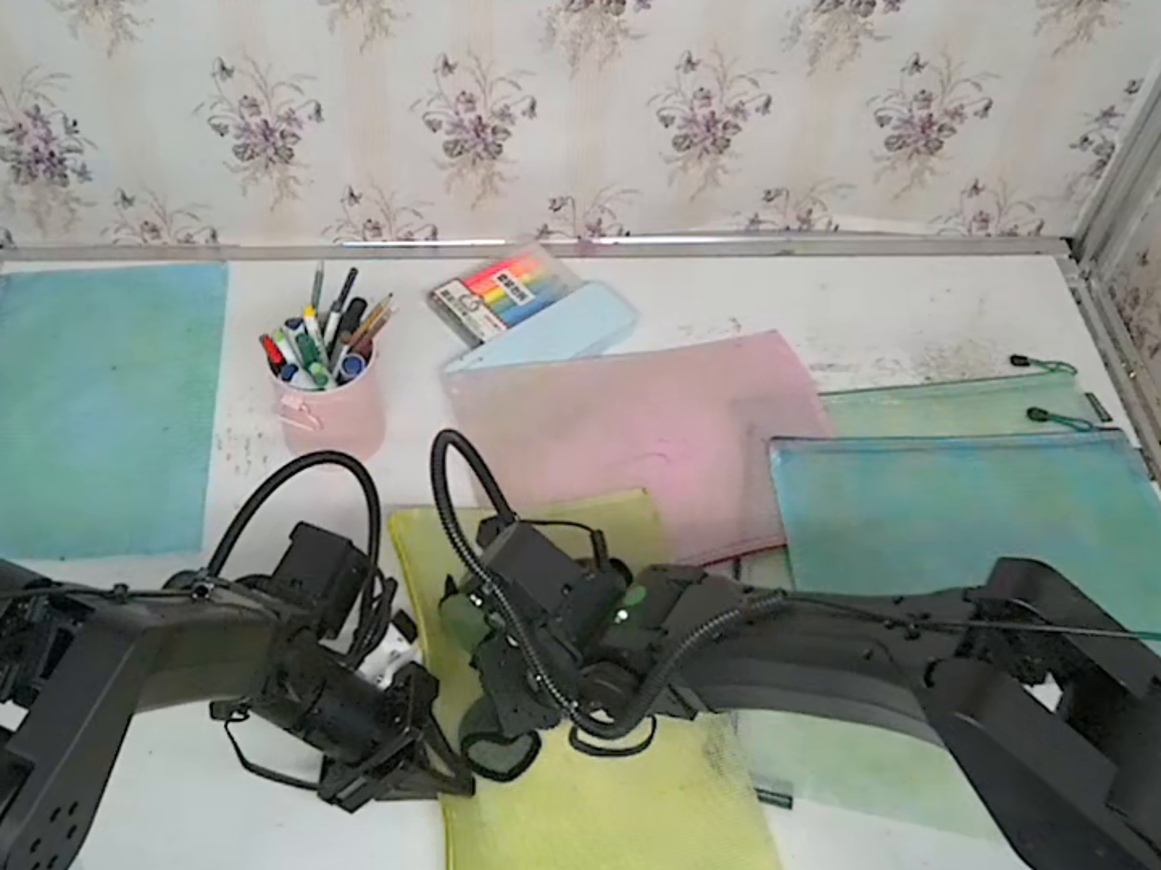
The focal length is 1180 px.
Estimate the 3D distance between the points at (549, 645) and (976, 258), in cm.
78.3
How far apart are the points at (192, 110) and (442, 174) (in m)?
0.255
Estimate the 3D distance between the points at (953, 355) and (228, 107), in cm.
74.9
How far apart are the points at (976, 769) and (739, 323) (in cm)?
72.2
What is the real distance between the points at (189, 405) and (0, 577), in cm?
59.4
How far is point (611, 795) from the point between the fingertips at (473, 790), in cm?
10.2
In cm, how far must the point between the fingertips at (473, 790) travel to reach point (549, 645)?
21.6
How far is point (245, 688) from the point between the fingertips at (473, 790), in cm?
26.3
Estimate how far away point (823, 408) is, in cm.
110.2
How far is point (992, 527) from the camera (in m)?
1.008
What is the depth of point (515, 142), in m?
1.191
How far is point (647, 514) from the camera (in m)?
1.027
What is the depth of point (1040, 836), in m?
0.501
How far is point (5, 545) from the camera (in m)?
0.995
